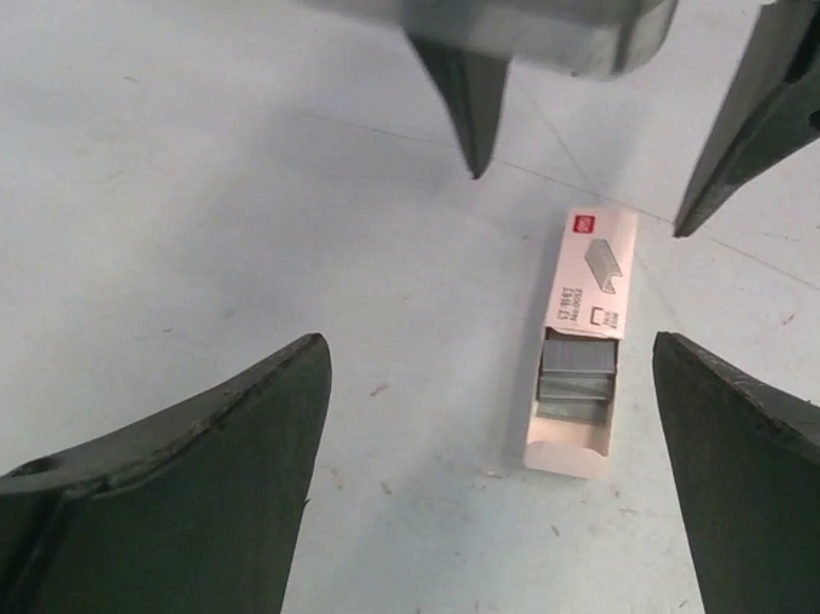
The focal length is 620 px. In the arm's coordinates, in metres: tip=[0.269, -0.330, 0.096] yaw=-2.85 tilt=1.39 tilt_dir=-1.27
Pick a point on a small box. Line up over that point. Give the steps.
Small box: pixel (567, 449)
Spot straight below the gripper: (512, 440)
Offset right in the picture ≈ 0.019 m
Offset up in the picture ≈ -0.009 m
Picture right, in the arm's axes = (cos(yaw), sin(yaw)) = (cos(-2.85), sin(-2.85)) = (-0.958, -0.287)
Picture up, in the arm's axes = (-sin(yaw), cos(yaw)) = (0.287, -0.958)
Move = offset right × picture right + offset up × picture up = 0.019 × (-0.958, -0.287) + (-0.009) × (0.287, -0.958) = (-0.021, 0.003) m
New position = tip + move = (0.269, -0.330) + (-0.021, 0.003) = (0.248, -0.327) m
Distance to move = √((-0.021)² + 0.003²) = 0.021 m
Lined up before the move (within 0.02 m)? 0.021 ≥ 0.02, so no
